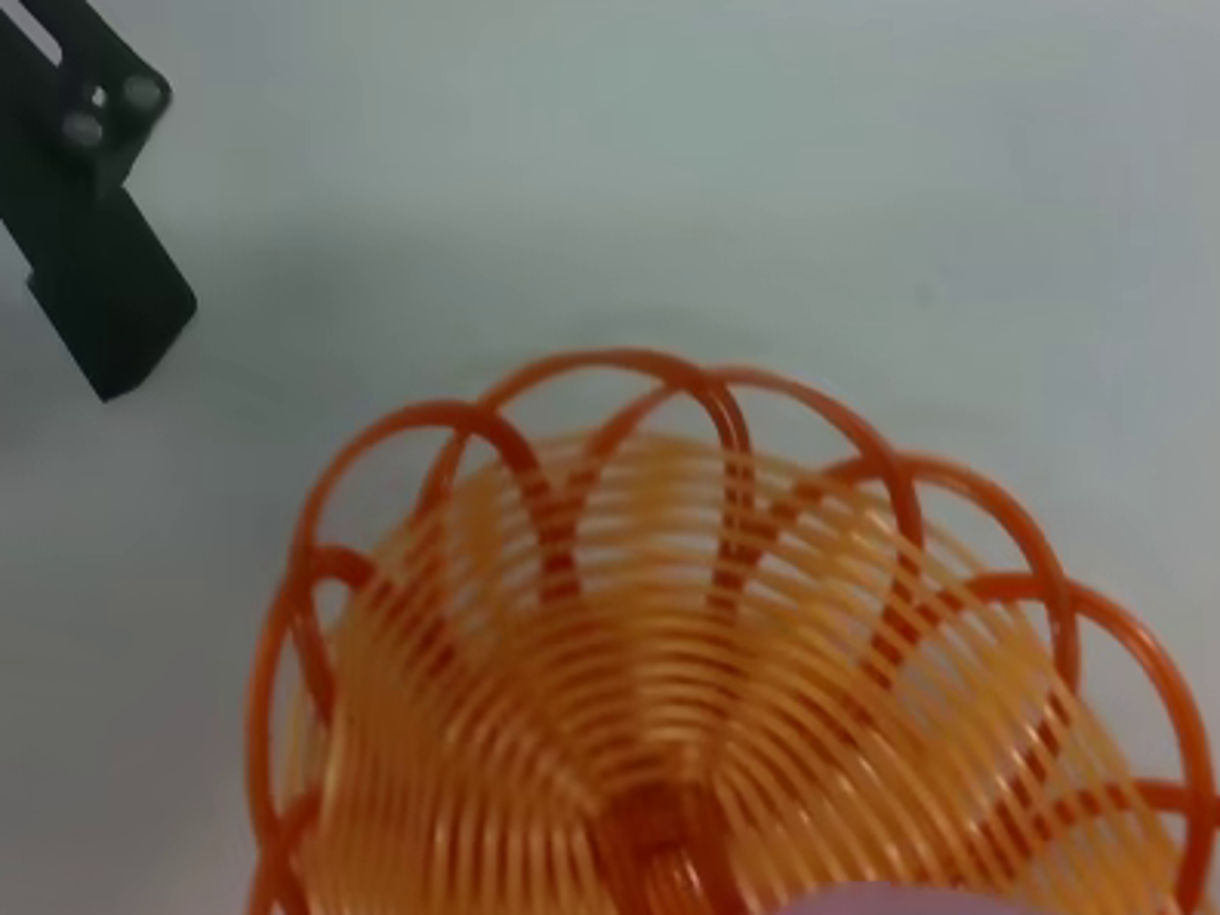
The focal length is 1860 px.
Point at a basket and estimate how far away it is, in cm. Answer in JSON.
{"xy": [657, 682], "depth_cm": 26.6}
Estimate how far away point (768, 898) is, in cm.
25.2
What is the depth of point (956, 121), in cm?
35.6
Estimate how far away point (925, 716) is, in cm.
25.8
